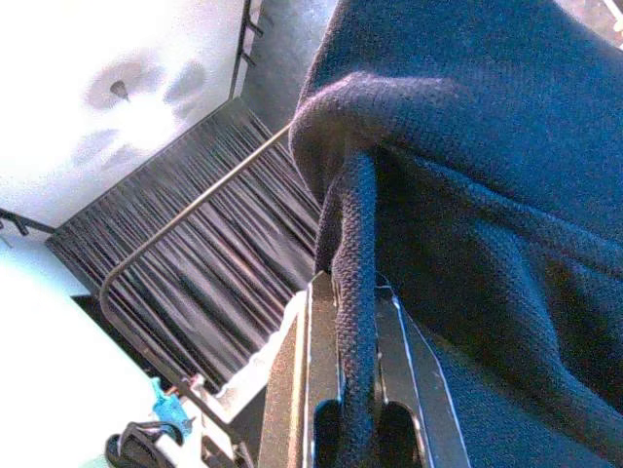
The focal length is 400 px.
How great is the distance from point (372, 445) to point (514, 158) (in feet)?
0.20

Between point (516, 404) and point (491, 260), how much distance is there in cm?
3.6

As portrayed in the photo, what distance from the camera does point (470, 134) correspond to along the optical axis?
77 mm

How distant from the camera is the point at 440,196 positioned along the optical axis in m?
0.08

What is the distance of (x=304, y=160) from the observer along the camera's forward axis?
3.89 inches

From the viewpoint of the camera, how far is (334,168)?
91mm

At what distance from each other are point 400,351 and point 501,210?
3.5 cm

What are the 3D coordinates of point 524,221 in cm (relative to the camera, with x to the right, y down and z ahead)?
(4.3, -0.3, 8.0)

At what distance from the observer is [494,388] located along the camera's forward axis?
0.09 meters

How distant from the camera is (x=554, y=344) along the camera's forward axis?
0.08m

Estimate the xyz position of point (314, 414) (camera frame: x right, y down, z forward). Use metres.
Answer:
(0.000, 0.028, 0.062)

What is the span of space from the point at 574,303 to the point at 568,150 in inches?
1.38

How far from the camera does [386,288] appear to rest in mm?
80

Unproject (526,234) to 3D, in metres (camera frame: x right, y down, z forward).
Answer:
(0.044, 0.000, 0.082)

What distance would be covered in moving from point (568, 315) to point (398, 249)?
42 millimetres

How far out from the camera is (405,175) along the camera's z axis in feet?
0.27

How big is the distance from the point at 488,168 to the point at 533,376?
0.157 feet

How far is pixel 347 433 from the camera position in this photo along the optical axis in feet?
0.21
